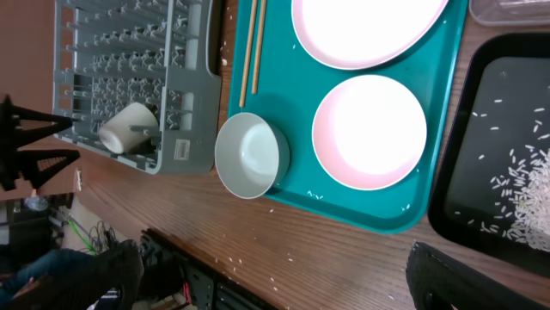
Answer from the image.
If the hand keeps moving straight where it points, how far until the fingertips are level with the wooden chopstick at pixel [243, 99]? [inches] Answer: ~14.6 inches
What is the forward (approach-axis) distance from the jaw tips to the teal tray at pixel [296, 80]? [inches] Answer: ~12.9 inches
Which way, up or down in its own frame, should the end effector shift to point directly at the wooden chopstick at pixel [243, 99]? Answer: down
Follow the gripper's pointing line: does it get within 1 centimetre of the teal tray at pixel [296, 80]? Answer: no
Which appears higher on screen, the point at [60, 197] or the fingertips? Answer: the point at [60, 197]
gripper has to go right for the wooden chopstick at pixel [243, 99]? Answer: no
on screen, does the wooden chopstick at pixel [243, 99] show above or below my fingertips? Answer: above
